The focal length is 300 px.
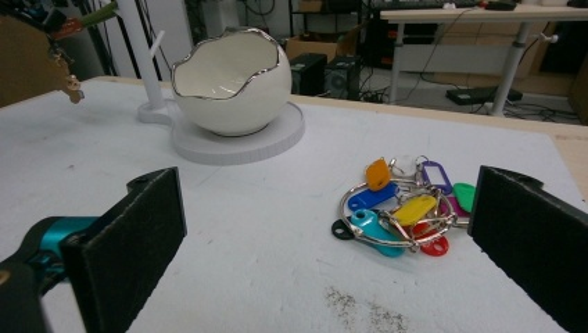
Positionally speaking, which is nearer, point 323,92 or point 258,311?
point 258,311

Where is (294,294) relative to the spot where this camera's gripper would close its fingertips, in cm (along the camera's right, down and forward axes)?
(-0.8, 7.6, 8.0)

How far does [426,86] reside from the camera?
7.513ft

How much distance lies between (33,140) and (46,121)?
0.222 ft

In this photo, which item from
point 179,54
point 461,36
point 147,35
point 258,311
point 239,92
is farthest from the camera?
point 179,54

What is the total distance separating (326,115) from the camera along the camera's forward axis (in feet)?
1.358

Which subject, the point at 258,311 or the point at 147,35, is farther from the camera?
the point at 147,35

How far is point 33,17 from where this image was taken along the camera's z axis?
33.5cm

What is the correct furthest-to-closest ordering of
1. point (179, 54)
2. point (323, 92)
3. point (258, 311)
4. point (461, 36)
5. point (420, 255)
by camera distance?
point (179, 54)
point (461, 36)
point (323, 92)
point (420, 255)
point (258, 311)

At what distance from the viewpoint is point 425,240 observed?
0.205 metres

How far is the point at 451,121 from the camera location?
38.0cm

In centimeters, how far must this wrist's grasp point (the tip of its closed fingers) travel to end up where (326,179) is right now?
18.2

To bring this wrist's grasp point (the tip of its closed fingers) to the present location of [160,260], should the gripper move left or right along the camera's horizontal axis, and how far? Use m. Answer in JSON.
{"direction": "left", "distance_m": 0.042}

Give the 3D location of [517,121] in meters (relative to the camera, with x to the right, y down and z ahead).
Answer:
(0.305, -0.061, 0.408)

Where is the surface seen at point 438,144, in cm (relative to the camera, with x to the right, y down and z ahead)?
(16.1, -2.3, 33.3)

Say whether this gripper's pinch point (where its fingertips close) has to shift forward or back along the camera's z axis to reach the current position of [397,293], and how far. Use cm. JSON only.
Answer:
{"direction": "forward", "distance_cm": 7.7}

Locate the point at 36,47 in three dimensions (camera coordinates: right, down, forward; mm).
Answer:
(-1355, -622, 1577)

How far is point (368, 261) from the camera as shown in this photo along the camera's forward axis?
211 mm

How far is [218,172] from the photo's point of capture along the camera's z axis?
312mm

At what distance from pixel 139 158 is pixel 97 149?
73 mm

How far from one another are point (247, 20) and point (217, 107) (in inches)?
132.19

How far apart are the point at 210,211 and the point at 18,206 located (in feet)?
0.620

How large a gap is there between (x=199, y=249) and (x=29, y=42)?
6.478 ft

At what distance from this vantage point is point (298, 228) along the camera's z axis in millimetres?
241

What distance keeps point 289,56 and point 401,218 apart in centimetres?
256.1

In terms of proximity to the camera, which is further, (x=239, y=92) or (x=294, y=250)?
(x=239, y=92)

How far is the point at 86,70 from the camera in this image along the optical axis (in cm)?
204.0
